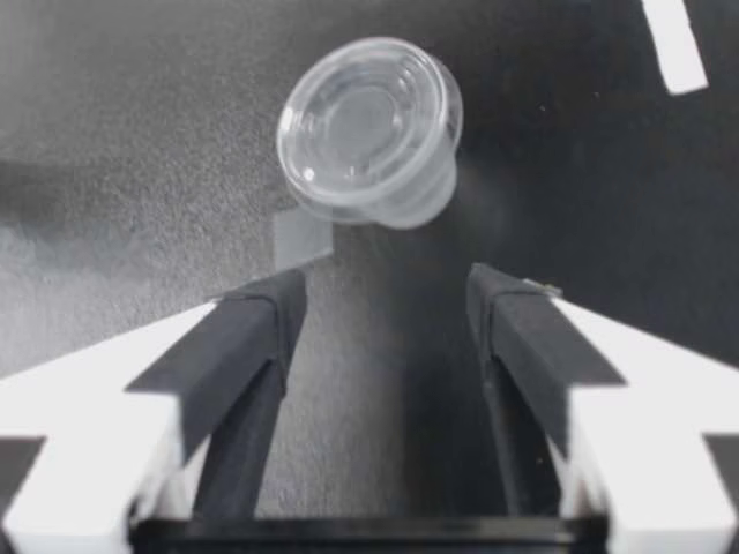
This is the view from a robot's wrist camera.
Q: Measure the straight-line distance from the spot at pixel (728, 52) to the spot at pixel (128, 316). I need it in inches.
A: ~6.9 inches
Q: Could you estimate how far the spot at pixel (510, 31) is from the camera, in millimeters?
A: 201 millimeters.
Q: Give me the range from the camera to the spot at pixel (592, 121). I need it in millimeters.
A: About 182 millimeters.
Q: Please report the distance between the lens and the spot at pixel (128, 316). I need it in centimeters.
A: Roughly 21.9 centimeters from the viewpoint.
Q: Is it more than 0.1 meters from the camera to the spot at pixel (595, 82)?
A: Yes.
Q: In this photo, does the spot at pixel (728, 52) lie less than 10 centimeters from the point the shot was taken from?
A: No.
